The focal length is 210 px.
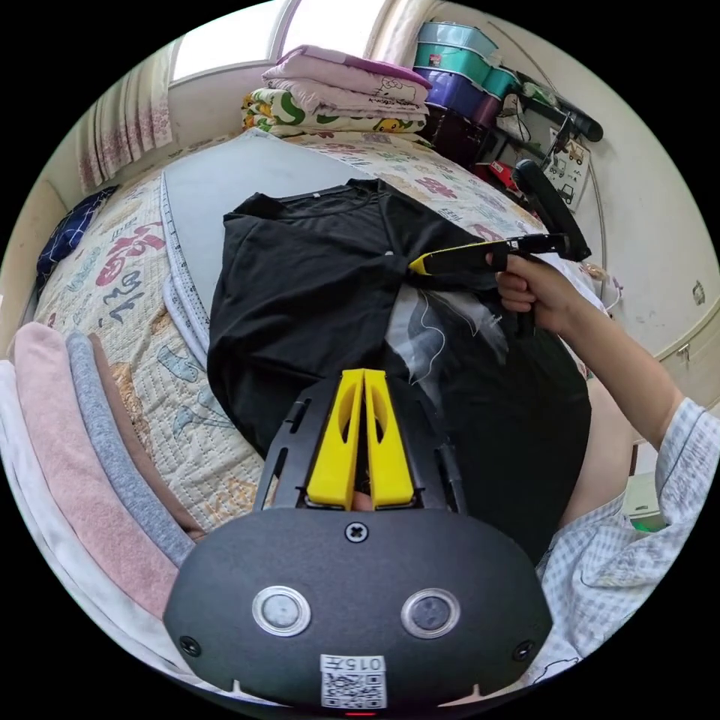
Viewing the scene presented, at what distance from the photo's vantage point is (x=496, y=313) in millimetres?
280

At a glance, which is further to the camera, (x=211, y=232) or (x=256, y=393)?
(x=211, y=232)

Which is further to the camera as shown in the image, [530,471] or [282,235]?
[282,235]

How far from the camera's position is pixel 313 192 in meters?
0.318

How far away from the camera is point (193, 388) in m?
0.186

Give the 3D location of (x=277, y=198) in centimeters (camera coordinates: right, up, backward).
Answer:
(-15.6, 31.0, -29.5)

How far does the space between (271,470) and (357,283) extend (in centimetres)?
21.8

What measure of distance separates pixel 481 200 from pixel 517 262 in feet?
2.273

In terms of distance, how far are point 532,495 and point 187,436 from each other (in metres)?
0.413

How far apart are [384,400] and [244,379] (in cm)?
14.1

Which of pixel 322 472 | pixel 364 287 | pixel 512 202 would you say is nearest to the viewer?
pixel 322 472

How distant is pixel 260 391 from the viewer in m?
0.173

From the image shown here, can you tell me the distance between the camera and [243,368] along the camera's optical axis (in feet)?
0.583

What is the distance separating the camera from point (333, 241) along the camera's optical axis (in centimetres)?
26.6

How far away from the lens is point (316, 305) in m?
0.216

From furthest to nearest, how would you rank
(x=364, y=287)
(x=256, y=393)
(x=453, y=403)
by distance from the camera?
(x=364, y=287) → (x=453, y=403) → (x=256, y=393)

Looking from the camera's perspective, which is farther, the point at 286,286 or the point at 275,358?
the point at 286,286

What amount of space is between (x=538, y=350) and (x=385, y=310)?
0.902 feet

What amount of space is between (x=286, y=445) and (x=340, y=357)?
5.21 inches

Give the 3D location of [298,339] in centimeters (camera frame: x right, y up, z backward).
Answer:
(-6.1, 2.7, -19.9)

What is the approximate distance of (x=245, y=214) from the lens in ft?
0.826

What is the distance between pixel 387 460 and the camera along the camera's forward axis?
0.072 m

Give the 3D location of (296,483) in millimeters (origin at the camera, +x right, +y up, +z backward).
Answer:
(-22, -39, -62)
